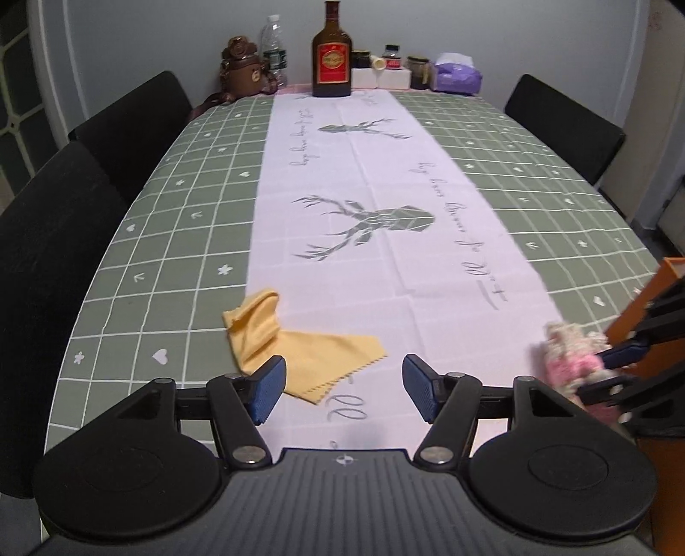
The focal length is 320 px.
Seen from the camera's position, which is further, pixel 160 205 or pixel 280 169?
pixel 280 169

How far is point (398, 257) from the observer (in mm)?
311

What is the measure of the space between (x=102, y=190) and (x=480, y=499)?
0.487 metres

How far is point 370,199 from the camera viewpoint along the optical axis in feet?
1.235

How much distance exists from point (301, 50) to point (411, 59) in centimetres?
30.9

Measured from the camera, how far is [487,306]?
27.3 cm

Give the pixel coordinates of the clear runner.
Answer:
(385, 179)

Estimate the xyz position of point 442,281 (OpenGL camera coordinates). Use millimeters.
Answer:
(92, 4, -291)

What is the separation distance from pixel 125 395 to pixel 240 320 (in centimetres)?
12.0

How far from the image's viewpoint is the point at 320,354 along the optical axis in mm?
237

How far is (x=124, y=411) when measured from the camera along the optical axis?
0.069 m

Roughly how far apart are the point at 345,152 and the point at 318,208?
0.155 m

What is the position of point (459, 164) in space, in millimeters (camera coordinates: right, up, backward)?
(181, 190, -454)

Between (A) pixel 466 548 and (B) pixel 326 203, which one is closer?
(A) pixel 466 548

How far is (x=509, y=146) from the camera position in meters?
0.525

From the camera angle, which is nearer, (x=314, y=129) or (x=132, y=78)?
(x=314, y=129)

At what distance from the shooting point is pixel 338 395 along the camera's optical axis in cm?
21.8

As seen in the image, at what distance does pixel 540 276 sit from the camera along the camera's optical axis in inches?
11.75
